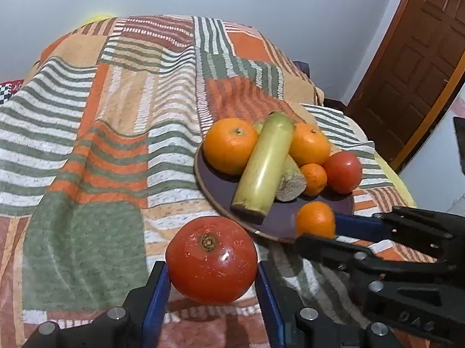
Width-wise, the red tomato at column 211, row 260 comes in at 44 millimetres.
From the viewpoint of this photo, the striped patchwork cloth at column 87, row 172 is 213 millimetres away.
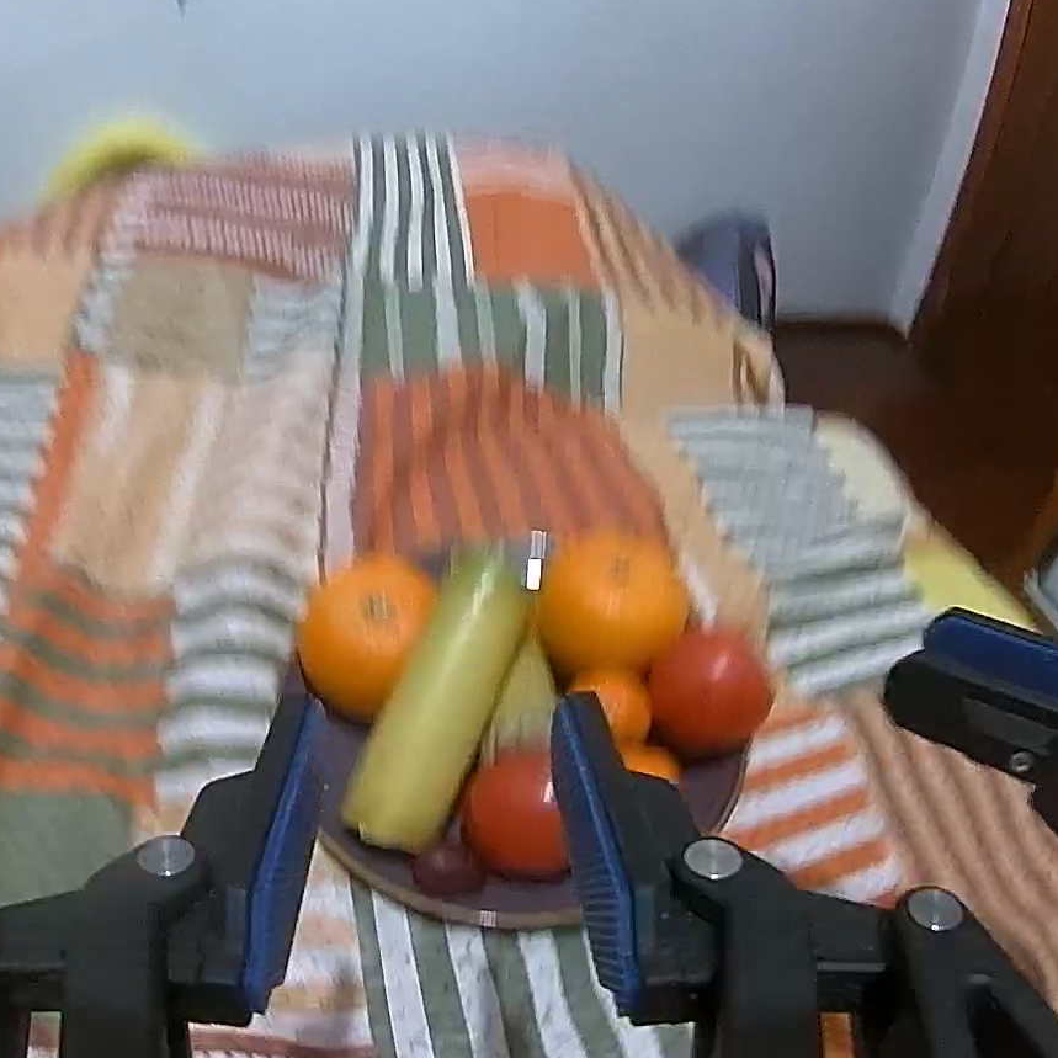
Width-wise, the long yellow-green stalk at column 436, row 702 comes in at 35 millimetres.
From the viewpoint of this photo, the dark plate at column 724, row 788 is 266 millimetres away.
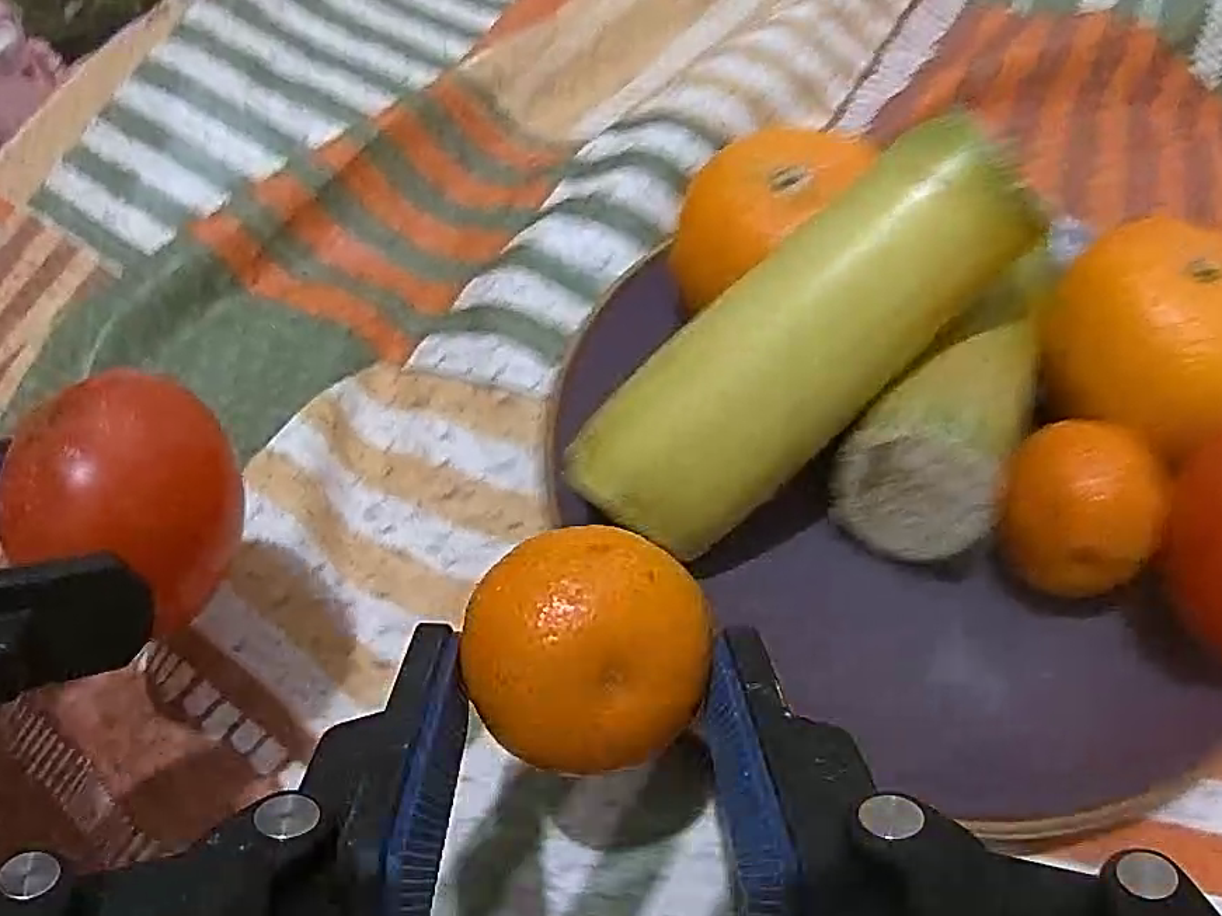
Width-wise, the small mandarin at column 585, row 648 comes in at 33 millimetres.
From the viewpoint of this photo, the dark purple plate at column 967, row 709 is 154 millimetres away.
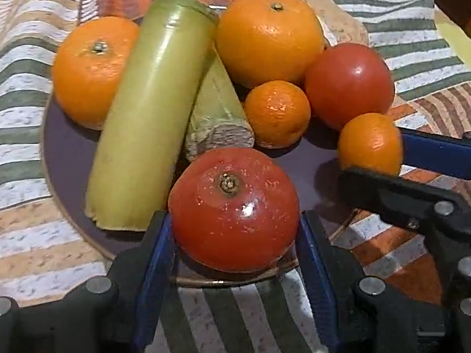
From the viewpoint of this photo, the dark round plate at column 314, row 163 is 191 millimetres away.
